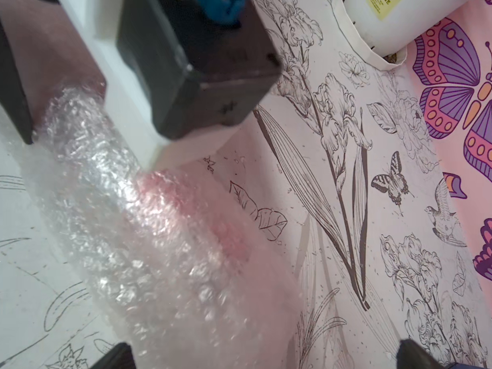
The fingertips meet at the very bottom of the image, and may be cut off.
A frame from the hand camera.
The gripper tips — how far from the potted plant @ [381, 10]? about 44.3 cm
